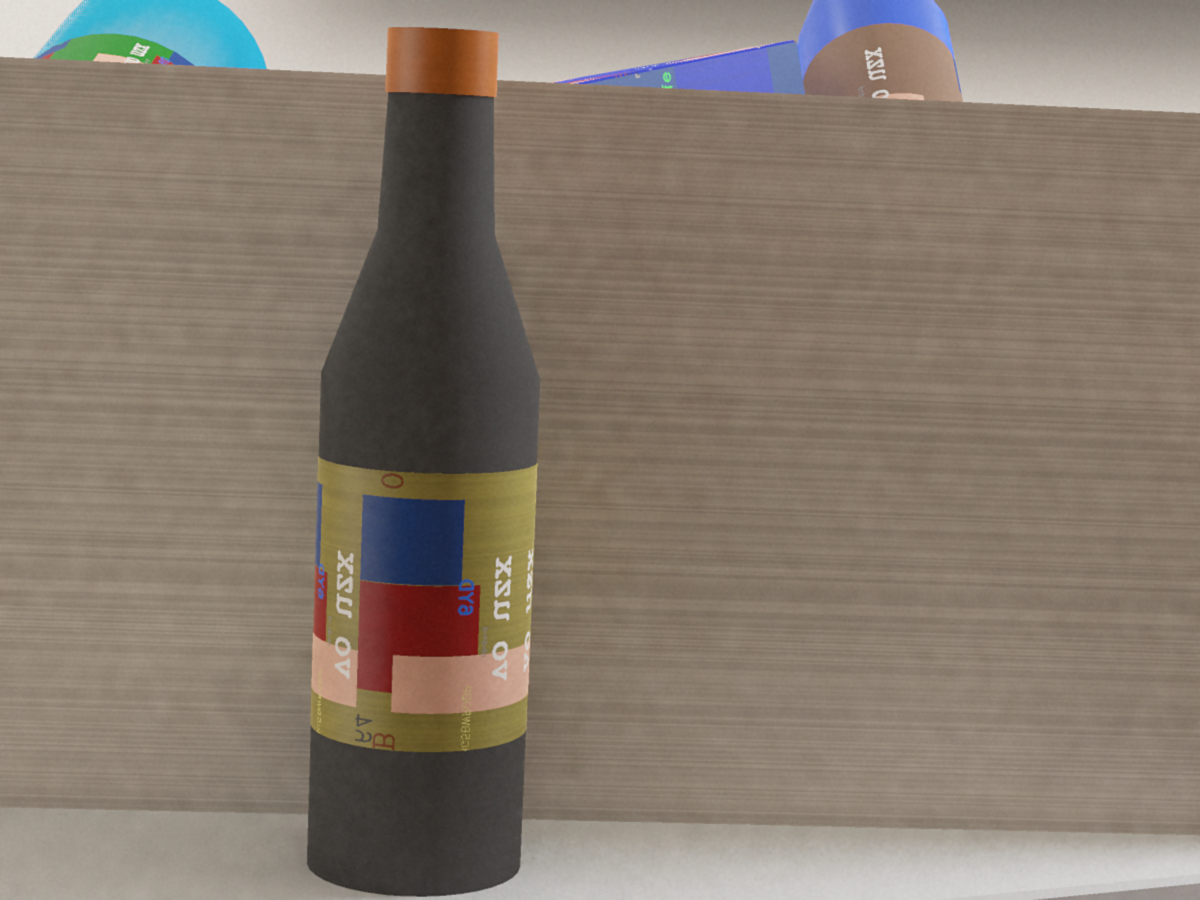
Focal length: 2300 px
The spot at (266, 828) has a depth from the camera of sixty-seven centimetres.
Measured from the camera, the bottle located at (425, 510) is sixty-one centimetres away.
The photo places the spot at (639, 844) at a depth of sixty-eight centimetres.
